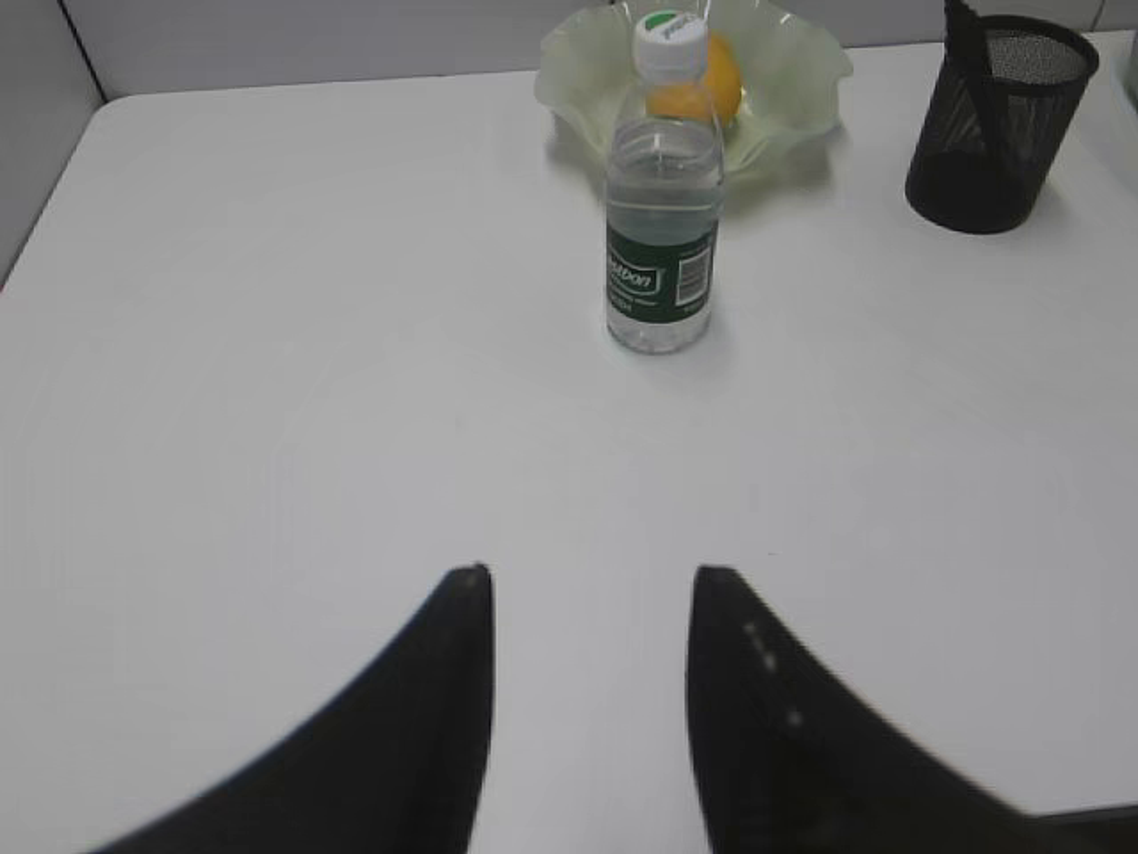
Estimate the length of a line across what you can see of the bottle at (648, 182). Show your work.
Actual size ≈ 5.5 cm
Endpoints: (607, 182), (722, 182)
Size in the image = 722 - 607 = 115 px
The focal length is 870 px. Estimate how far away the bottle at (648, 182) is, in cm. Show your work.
Distance = focal length * actual size / size in the image = 870 * 5.5 / 115 = 41.6 cm
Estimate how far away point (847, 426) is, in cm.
44.7
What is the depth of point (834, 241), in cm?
54.6
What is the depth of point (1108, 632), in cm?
37.0
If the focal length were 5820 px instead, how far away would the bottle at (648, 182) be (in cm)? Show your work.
Distance = focal length * actual size / size in the image = 5820 * 5.5 / 115 = 278.3 cm
